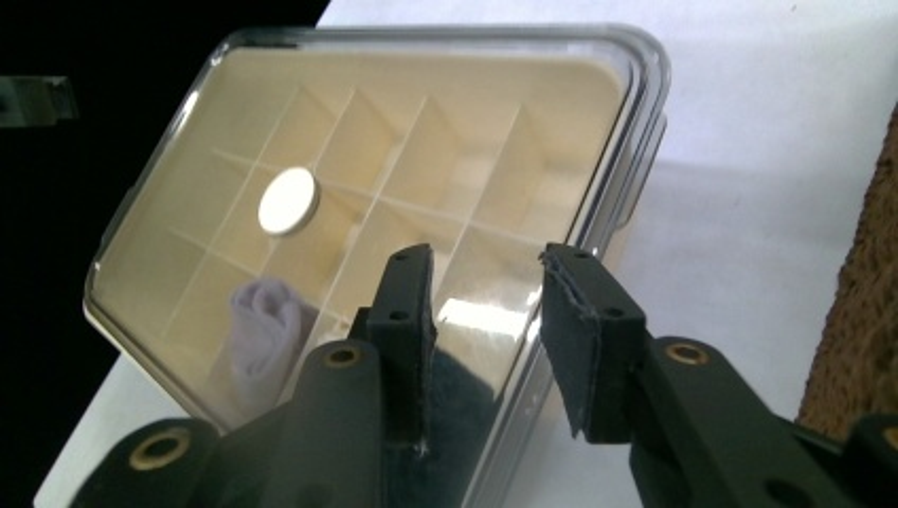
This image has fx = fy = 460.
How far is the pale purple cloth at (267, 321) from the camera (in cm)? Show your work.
True span ~ 5.2 cm
Endpoints: (235, 385), (285, 287)
Apparent span = sqrt((285 - 235)**2 + (385 - 287)**2) = 110 px
Depth = focal length * true span / apparent span = 460 * 5.2 / 110 = 21.7 cm
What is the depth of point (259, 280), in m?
0.228
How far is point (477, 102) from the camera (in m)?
0.232
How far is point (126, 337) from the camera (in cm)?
25.4
